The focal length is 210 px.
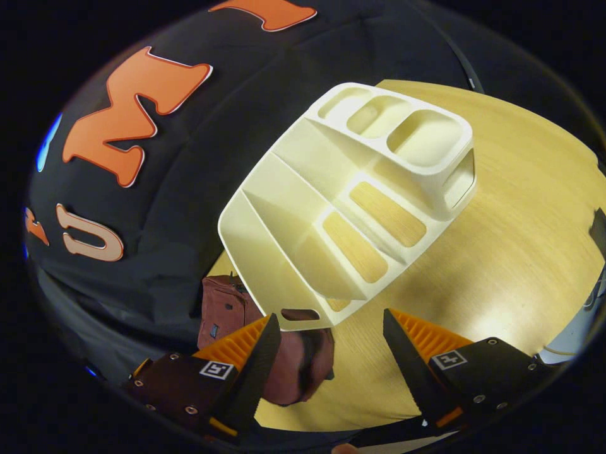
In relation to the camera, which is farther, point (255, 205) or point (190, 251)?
point (190, 251)

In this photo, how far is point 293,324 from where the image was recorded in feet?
0.809

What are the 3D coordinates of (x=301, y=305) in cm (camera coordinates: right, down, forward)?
(-0.4, 14.2, 30.1)

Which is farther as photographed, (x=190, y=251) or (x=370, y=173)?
(x=190, y=251)

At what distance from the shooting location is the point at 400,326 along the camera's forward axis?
3.94 inches

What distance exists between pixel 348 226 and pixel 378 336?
0.215m

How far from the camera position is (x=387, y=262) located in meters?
0.276

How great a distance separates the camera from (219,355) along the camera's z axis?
0.262ft

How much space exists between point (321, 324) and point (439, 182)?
0.274 metres

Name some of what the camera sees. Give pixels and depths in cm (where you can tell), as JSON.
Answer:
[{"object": "bag", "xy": [225, 309], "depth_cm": 40.7}, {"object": "table", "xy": [516, 252]}]

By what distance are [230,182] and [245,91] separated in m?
0.280

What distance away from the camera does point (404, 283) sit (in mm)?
250

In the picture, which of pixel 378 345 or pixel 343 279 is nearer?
pixel 378 345

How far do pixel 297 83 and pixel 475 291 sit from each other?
0.583 meters

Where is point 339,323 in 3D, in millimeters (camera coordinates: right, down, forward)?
(57, 177, 290)

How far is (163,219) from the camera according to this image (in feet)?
1.542

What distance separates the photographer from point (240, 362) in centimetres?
7.6

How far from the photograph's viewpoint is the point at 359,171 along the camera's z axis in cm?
37.3
